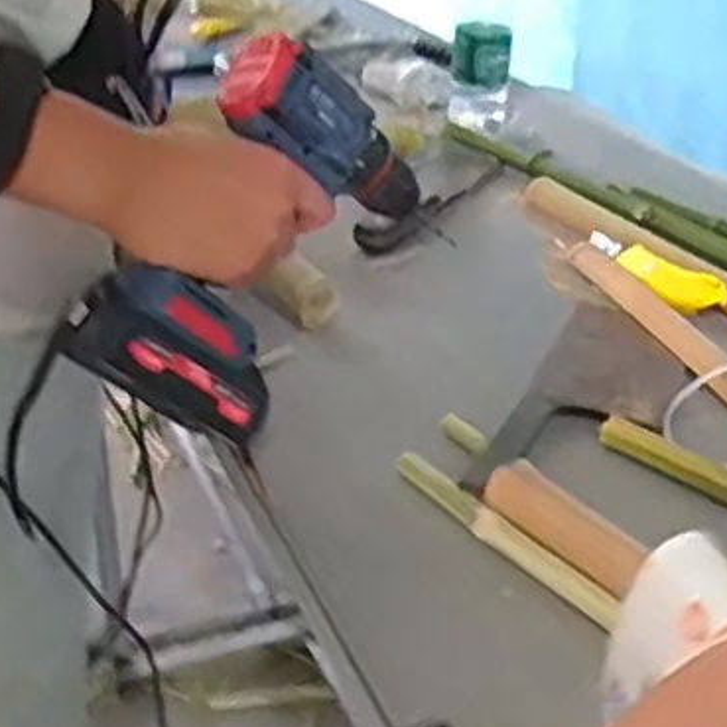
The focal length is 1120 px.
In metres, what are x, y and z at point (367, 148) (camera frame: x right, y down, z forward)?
(0.003, -0.133, 0.707)

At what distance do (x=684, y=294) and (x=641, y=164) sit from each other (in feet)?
1.047

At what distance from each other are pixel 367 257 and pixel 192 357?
37.3cm

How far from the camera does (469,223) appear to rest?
1.064m

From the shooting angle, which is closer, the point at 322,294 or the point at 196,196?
the point at 196,196

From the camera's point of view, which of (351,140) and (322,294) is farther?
(322,294)

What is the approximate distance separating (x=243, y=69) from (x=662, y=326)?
39.8 centimetres

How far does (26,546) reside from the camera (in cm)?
76.1

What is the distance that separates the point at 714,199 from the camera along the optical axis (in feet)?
3.725

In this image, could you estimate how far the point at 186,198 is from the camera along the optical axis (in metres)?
0.610

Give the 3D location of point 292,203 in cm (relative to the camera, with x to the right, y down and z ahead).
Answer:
(-4.0, -9.1, 65.1)

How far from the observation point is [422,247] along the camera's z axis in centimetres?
100.0

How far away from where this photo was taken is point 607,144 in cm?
124.8

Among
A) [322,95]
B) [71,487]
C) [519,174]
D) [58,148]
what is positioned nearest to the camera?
[58,148]

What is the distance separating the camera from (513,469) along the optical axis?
2.074 feet

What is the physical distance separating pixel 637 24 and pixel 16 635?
1465 millimetres

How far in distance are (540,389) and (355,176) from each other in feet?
0.599

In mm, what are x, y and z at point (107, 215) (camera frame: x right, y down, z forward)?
(-132, -76, 598)

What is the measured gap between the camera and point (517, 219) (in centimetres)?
108.2

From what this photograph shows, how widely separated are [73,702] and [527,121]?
805 mm

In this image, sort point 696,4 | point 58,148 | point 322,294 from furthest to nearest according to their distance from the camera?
point 696,4
point 322,294
point 58,148

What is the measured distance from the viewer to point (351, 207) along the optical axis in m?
0.982

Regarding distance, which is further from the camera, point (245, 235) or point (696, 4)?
point (696, 4)
